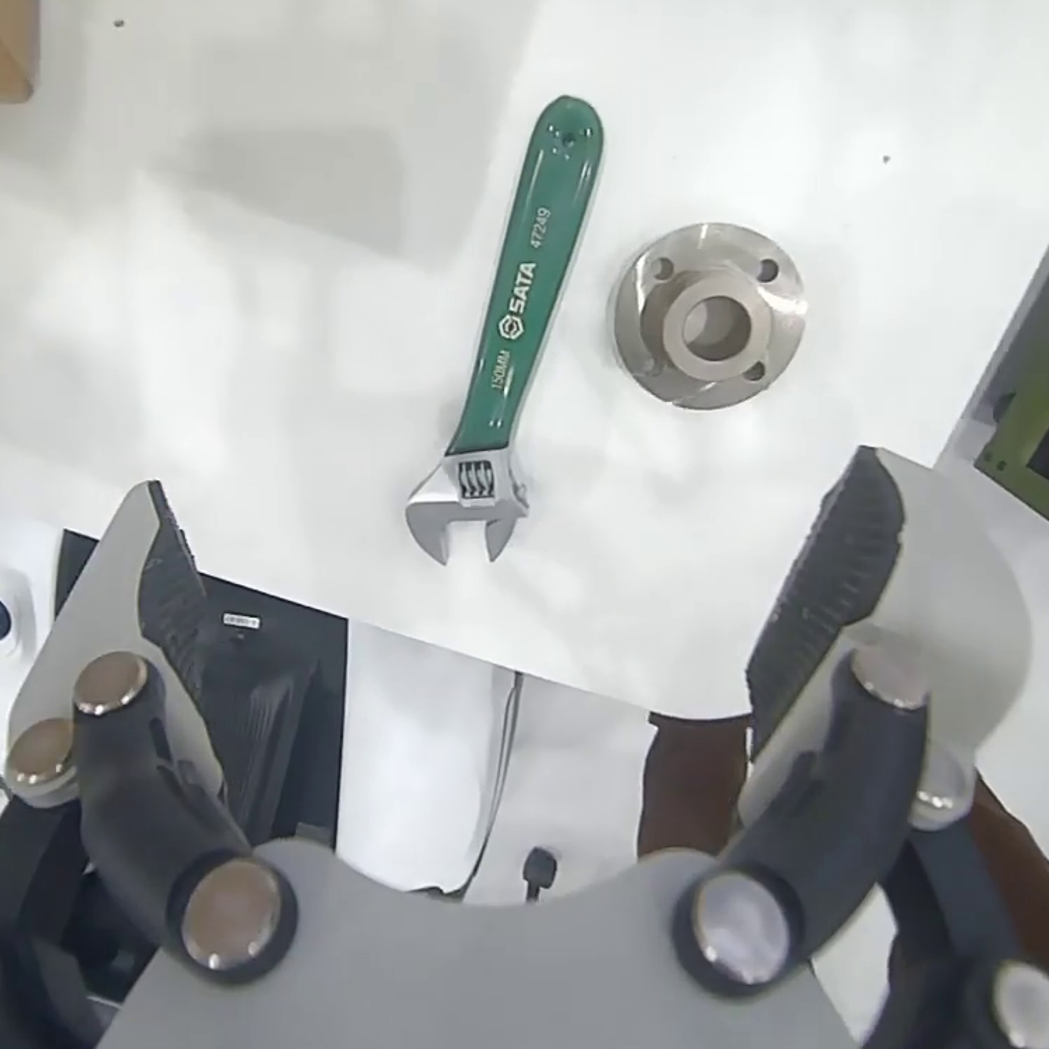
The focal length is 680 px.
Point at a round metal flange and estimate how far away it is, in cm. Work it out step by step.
Position in the image: (710, 314)
Endpoints: (614, 315), (804, 315)
Size in the image = 804 - 614 = 190 px
True size ≈ 5.6 cm
Distance from the camera = focal length * true size / size in the image = 680 * 5.6 / 190 = 20.0 cm
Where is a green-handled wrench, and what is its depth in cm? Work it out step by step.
Position in the image: (474, 483)
Endpoints: (462, 520), (597, 118)
Size in the image = sqrt((597 - 462)^2 + (520 - 118)^2) = 424 px
True size ≈ 13.3 cm
Distance from the camera = focal length * true size / size in the image = 680 * 13.3 / 424 = 21.3 cm
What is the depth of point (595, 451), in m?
0.229
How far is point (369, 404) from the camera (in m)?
0.237
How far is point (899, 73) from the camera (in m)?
0.175
